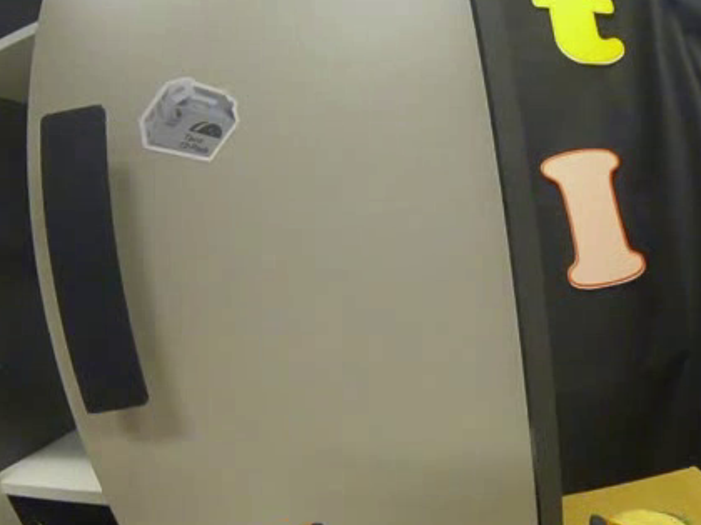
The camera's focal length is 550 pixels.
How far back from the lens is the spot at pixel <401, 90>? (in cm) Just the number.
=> 26.6
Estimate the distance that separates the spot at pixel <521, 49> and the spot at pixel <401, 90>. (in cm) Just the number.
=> 87.5
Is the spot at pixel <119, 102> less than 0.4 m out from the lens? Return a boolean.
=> True
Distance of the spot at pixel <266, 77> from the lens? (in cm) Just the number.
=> 25.2
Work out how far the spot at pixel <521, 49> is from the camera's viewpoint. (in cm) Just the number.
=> 97.9
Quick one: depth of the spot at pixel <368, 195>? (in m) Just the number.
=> 0.265
